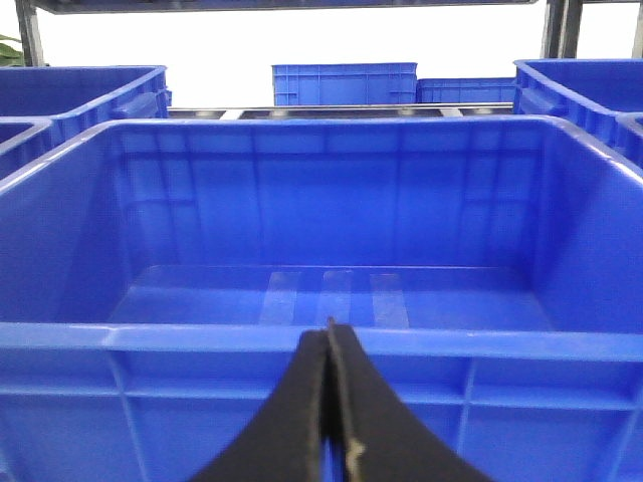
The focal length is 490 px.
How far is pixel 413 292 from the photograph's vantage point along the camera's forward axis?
19.15 inches

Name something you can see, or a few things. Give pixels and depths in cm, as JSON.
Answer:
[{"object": "empty blue box", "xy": [332, 282], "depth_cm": 50.4}]

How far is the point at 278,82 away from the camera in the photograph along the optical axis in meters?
1.48

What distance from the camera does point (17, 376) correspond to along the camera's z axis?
0.20 metres

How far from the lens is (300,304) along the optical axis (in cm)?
47.2

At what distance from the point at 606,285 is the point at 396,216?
200 millimetres

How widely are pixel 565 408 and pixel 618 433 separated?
28mm

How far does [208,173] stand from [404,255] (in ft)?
0.71

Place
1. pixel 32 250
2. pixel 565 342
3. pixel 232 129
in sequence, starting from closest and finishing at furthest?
pixel 565 342 < pixel 32 250 < pixel 232 129

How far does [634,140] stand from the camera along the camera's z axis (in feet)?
1.40

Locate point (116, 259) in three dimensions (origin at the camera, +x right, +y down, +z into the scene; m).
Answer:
(-0.194, 0.029, 0.478)

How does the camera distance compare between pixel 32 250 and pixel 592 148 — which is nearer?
pixel 32 250

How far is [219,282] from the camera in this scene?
50.9cm

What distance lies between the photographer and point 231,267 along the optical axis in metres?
0.53

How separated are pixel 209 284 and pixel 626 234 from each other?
36.4 cm

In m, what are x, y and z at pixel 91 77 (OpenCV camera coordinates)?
(-0.355, -0.238, 0.782)

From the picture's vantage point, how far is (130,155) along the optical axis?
48.4 cm

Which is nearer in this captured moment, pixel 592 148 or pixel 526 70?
pixel 592 148
